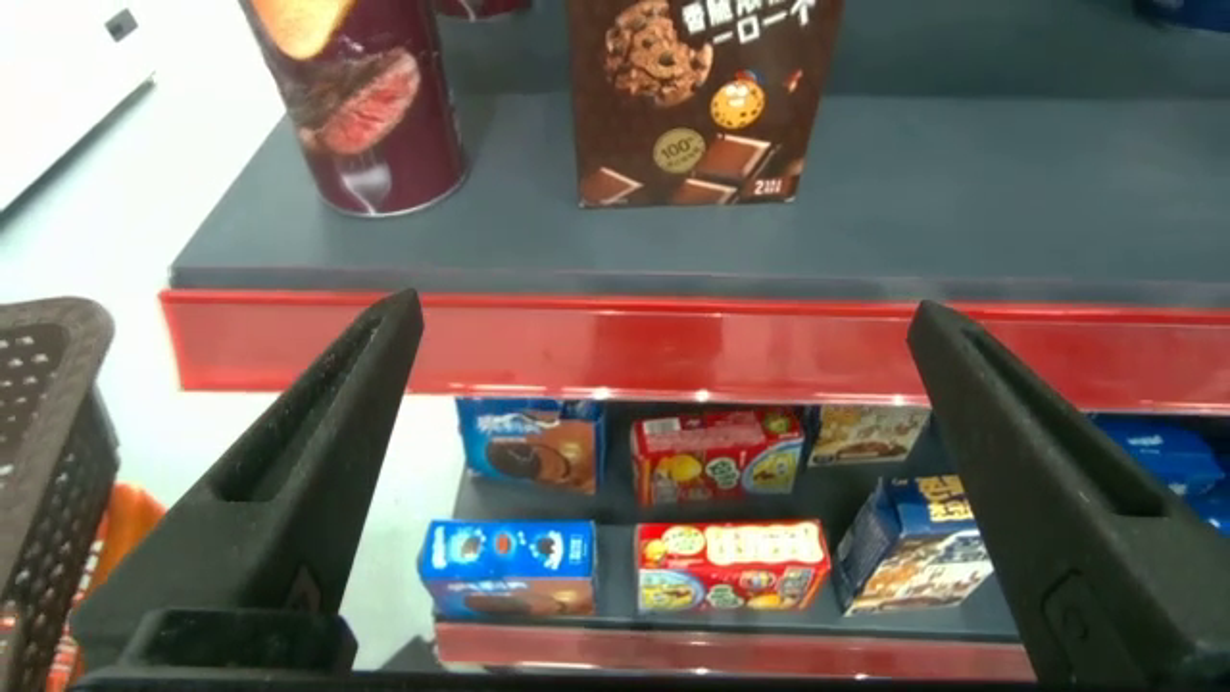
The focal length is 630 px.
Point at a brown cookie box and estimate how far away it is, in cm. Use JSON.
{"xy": [696, 97], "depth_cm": 21.8}
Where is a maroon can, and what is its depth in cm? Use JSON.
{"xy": [366, 97], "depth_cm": 21.3}
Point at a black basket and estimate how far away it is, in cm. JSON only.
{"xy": [47, 462], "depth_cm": 25.1}
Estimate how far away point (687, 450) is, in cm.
55.0
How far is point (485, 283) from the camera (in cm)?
23.0
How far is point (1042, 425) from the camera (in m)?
0.094
